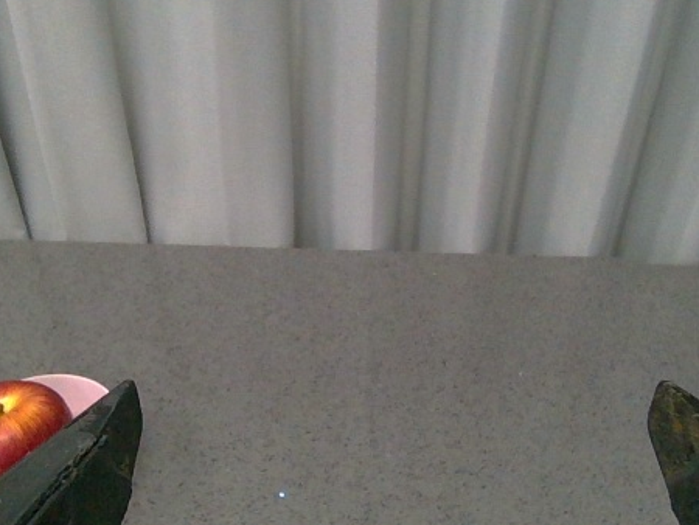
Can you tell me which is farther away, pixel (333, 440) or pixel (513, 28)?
Pixel (513, 28).
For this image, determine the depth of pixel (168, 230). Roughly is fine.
0.74 m.
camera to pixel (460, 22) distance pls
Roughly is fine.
0.62 m.
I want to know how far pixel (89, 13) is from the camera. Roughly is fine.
0.59 m.
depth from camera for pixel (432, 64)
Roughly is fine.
0.66 m.
